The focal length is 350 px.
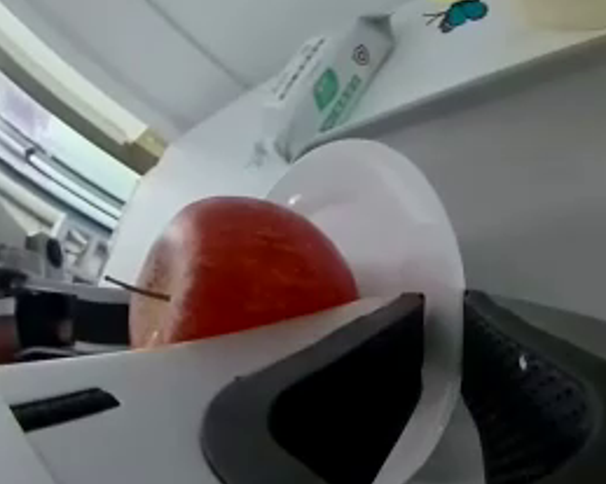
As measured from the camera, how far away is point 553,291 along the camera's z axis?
127 mm

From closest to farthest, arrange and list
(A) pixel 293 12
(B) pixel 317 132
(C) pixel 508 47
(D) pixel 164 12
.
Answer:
(C) pixel 508 47, (B) pixel 317 132, (A) pixel 293 12, (D) pixel 164 12

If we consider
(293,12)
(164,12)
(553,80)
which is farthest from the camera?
(164,12)

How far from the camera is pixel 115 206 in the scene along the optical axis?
2.63 meters

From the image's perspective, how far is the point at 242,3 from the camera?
586 mm

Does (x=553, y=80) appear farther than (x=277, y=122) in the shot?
No

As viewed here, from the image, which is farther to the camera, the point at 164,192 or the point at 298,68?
the point at 164,192

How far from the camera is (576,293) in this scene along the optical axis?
0.12m

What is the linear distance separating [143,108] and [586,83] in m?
1.06

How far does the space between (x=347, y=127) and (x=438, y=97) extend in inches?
3.30

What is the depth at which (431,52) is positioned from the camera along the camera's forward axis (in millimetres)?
277

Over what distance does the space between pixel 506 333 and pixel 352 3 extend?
0.61 m

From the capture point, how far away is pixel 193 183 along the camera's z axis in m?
0.62

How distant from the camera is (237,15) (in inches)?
24.19

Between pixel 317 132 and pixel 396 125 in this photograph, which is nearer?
pixel 396 125

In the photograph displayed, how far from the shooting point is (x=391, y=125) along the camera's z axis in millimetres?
236

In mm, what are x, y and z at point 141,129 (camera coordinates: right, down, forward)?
(-805, -489, 1717)

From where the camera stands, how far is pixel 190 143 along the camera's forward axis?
797 millimetres

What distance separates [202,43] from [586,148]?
0.78 metres

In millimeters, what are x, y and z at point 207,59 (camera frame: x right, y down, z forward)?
(-237, -385, 751)

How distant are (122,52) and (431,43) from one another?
824mm

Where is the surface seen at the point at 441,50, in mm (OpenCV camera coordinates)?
(118, -171, 269)

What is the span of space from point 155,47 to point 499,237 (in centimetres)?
86.9
